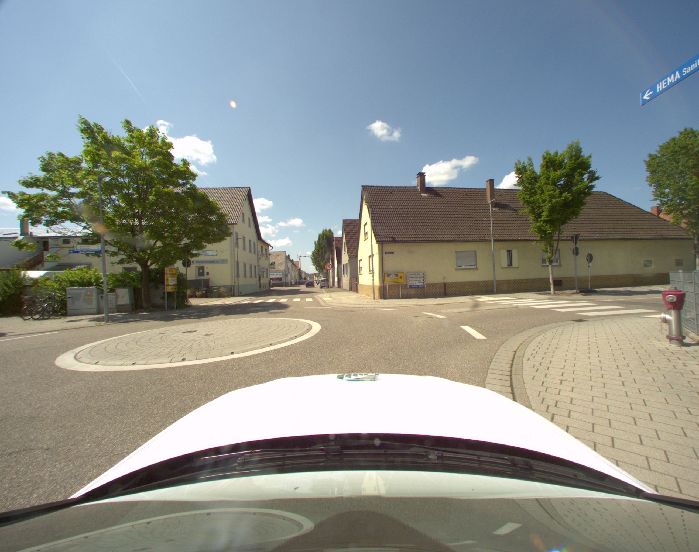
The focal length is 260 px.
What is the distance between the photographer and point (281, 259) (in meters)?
69.1

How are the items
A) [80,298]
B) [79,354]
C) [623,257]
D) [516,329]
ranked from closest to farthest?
1. [79,354]
2. [516,329]
3. [80,298]
4. [623,257]

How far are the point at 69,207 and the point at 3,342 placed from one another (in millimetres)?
8776

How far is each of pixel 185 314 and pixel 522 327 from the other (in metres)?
15.1

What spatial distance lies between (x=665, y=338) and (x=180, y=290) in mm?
20590

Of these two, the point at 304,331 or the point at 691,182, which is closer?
the point at 304,331

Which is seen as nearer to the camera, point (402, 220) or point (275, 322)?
point (275, 322)

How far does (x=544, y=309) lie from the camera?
10.5 m

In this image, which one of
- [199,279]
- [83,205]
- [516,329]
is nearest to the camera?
[516,329]

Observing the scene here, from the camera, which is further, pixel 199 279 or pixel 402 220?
pixel 199 279

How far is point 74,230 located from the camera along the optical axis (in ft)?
48.5

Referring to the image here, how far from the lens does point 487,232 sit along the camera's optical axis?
1927 cm

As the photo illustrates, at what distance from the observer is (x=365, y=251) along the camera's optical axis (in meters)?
21.5

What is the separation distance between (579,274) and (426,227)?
41.7 feet

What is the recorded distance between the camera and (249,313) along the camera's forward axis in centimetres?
1235

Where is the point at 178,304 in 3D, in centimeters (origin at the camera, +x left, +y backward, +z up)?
(1143, -1696, -191)

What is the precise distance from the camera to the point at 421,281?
17.7m

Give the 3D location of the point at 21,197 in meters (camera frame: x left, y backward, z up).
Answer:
(15.73, -12.36, 3.59)

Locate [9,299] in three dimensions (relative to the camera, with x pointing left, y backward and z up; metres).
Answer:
(19.19, -14.55, -1.37)

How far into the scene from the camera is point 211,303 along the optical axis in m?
20.5

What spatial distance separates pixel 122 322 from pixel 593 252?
3046cm

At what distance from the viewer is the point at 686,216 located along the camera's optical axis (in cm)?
1860

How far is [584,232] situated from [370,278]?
17129 mm
